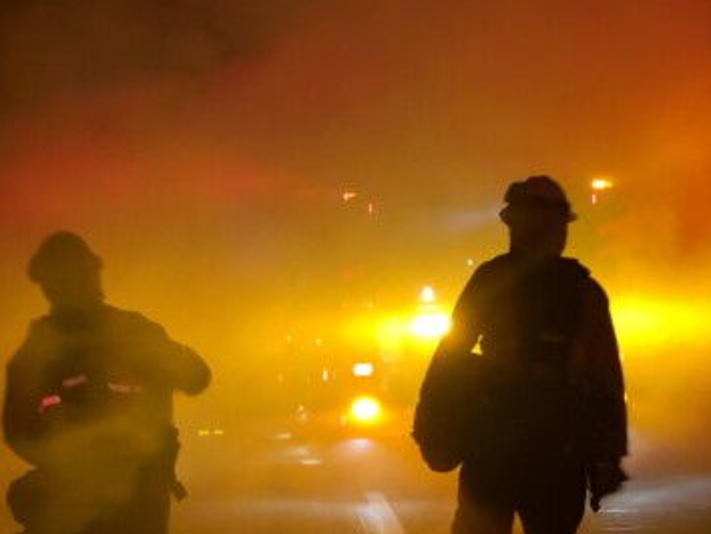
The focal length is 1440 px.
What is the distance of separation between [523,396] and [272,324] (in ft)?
72.1

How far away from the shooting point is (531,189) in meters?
4.03

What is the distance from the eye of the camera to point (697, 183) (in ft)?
61.4

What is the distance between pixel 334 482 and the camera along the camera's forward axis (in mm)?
11848

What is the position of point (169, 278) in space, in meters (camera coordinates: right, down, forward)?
(-3.05, 0.19, 23.64)

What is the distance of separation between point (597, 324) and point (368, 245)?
27.3 metres

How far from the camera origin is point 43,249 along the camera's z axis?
4.21 m

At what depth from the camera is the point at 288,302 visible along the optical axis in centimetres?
2696

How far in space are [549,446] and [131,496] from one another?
4.18 ft

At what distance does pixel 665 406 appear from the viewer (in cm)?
2097

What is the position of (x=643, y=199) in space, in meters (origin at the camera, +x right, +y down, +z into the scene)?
(4.03, -0.92, 20.55)

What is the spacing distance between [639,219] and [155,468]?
677 inches

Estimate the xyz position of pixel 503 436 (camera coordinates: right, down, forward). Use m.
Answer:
(0.41, 0.47, 3.97)

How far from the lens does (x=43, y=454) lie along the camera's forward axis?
4.15 metres

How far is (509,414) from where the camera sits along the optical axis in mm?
3960

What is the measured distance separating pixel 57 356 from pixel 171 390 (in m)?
0.45

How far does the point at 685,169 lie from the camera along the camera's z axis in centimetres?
1857

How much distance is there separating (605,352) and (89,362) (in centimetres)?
148
